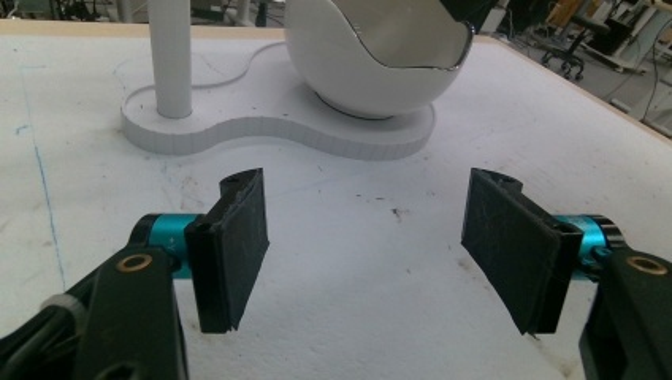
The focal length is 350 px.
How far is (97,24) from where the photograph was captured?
29.1 cm

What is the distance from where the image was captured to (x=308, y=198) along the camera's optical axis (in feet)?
0.688

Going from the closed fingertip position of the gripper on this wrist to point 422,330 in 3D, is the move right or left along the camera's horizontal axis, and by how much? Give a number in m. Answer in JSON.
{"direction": "right", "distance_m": 0.032}

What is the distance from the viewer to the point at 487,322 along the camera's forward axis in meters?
0.180

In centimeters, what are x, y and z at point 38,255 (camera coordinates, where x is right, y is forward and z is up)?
(-12.5, 14.3, -2.8)

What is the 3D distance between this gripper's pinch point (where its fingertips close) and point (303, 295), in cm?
7.0

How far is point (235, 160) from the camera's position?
21.6 cm

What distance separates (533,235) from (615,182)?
370 mm

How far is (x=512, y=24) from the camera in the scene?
3543mm

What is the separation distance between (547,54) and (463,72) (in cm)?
357.4

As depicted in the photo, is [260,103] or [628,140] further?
[628,140]

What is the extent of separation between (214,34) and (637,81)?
4515 millimetres

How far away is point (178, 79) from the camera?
0.197 m

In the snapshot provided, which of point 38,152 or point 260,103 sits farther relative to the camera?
point 260,103

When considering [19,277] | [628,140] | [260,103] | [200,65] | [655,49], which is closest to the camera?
[19,277]

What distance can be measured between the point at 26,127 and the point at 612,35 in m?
4.903

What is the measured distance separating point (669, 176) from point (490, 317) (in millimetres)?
374

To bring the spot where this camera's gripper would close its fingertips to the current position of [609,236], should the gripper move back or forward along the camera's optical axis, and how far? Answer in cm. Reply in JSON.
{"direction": "back", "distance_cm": 4.7}

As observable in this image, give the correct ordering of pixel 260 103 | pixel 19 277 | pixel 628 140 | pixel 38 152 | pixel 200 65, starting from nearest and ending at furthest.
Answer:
pixel 19 277
pixel 38 152
pixel 260 103
pixel 200 65
pixel 628 140

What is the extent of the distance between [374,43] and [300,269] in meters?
0.217

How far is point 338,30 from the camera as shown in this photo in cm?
20.6

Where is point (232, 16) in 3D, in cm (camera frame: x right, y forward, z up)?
(-57.5, 188.9, 95.9)

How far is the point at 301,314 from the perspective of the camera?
0.512 feet

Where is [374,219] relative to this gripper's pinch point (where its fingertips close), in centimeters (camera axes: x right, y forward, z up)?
(1.4, 9.9, -1.1)

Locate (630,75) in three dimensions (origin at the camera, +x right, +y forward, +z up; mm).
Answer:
(3072, 3571, 1204)

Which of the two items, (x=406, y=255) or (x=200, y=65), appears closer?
(x=406, y=255)

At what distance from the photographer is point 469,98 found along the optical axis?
1.293ft
